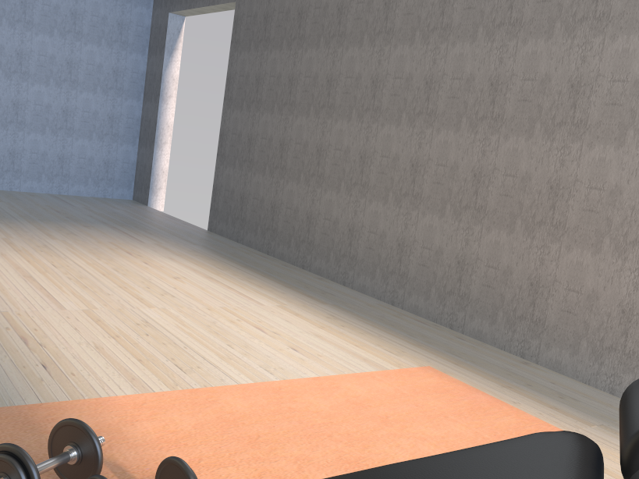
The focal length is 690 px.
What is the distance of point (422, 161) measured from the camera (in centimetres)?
424

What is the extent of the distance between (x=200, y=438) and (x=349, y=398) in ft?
2.38

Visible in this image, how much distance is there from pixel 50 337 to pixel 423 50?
2.76 meters

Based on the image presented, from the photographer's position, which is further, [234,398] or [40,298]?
[40,298]

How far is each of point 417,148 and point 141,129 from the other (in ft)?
14.4

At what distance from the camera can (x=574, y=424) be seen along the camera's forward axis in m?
2.75

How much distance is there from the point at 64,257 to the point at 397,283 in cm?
211

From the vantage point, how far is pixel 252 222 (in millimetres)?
5780

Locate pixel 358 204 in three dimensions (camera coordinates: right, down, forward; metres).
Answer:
(0.26, -0.24, 4.70)

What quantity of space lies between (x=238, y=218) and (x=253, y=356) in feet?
10.2

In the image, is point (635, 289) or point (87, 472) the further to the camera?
point (635, 289)

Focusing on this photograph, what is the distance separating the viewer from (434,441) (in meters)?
2.35

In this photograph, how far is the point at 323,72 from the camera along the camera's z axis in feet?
16.6

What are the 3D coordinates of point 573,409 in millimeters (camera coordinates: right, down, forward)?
(1058, 713, 2915)

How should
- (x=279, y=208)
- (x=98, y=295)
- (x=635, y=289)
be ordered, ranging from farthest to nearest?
(x=279, y=208), (x=98, y=295), (x=635, y=289)

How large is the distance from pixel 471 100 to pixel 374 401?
6.64 ft

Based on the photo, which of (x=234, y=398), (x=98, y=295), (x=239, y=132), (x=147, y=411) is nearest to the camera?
(x=147, y=411)

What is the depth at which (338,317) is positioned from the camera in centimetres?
386

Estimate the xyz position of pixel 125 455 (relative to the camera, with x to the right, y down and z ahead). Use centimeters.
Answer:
(-55, 61, 191)

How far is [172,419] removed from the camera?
2.19m

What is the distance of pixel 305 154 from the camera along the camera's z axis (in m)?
5.21

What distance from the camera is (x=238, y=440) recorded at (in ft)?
6.95
